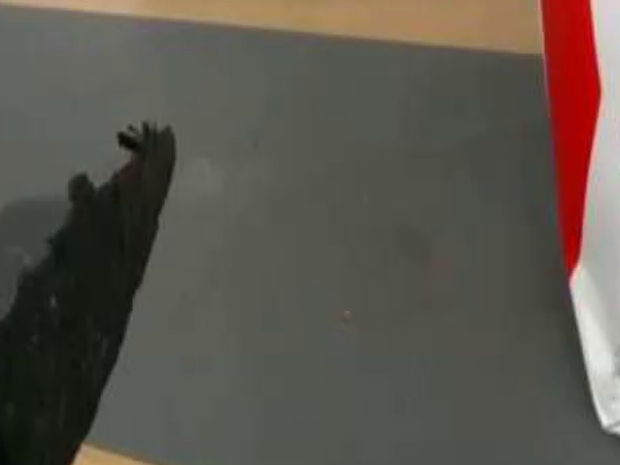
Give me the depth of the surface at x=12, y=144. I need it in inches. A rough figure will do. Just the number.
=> 19
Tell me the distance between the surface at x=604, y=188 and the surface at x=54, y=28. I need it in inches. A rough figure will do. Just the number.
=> 24
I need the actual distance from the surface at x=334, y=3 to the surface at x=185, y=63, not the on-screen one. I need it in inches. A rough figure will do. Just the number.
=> 8
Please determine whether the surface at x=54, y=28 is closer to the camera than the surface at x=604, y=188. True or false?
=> False.
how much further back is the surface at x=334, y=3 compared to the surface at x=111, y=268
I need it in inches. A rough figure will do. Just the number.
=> 22
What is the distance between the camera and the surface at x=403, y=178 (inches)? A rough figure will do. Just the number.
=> 15
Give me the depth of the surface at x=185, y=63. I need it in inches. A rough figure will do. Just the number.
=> 22
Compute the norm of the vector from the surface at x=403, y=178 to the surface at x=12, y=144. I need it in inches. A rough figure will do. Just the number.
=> 11
